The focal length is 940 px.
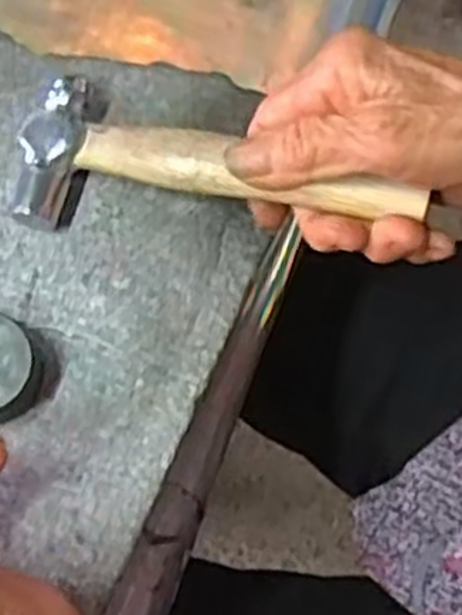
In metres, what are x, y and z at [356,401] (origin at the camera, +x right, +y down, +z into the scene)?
(0.069, 0.053, 0.524)

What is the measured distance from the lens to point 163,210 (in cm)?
37.3

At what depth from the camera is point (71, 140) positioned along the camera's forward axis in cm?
36.4

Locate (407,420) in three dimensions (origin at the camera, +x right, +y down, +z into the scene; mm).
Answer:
(95, 62, 516)

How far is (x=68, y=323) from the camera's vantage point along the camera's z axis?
1.174 ft

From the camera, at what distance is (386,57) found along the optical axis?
319mm

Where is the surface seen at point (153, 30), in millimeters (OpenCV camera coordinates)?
(-38, -134, 468)

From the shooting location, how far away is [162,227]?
0.372 meters

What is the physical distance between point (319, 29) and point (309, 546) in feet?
1.933

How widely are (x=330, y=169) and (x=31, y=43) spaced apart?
215mm

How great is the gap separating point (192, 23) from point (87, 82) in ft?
0.340

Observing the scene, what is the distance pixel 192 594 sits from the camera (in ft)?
1.727

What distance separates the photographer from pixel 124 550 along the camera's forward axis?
331 millimetres

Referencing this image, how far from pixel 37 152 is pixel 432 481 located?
0.700 feet

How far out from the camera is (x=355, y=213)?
0.343 meters

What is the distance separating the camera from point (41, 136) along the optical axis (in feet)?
1.191
